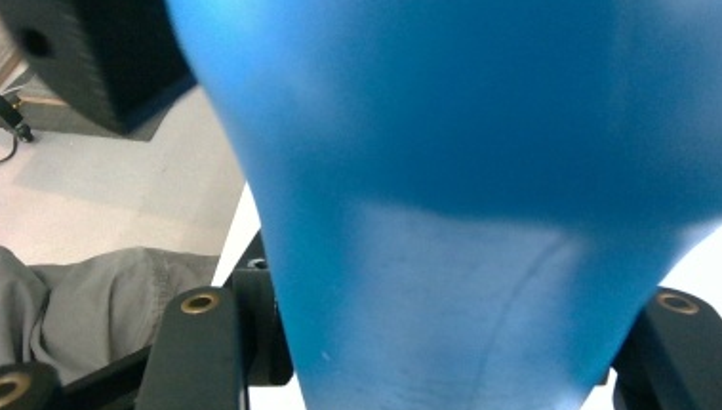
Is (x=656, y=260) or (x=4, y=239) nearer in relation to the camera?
(x=656, y=260)

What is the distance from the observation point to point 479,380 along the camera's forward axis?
0.06 m

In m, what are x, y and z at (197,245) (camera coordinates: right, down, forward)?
(-0.423, 0.104, 1.083)

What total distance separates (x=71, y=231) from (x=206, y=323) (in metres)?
1.29

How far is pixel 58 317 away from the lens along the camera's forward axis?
36.9cm

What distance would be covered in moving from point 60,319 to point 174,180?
0.90m

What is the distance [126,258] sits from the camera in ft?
1.36

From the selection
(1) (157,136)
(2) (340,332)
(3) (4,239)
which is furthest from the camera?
(1) (157,136)

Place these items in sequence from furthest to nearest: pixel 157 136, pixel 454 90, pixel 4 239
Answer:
pixel 157 136
pixel 4 239
pixel 454 90

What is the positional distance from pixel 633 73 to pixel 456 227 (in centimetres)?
2.0

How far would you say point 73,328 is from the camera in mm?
363

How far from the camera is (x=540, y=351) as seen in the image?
0.188ft

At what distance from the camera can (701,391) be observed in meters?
0.05

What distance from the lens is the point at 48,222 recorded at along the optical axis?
114.5 cm

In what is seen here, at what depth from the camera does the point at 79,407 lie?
6.4cm

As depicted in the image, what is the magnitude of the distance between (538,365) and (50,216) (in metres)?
1.41

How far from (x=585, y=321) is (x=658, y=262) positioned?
0.48 inches

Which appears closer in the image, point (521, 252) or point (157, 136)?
point (521, 252)

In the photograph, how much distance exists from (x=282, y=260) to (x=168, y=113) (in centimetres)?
150.6

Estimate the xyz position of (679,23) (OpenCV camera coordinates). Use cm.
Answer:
(2.4, -1.4, 3.0)

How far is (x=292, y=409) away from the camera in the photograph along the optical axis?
0.24 m

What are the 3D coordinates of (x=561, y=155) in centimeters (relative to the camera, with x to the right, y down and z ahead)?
(1.8, -0.4, 3.6)
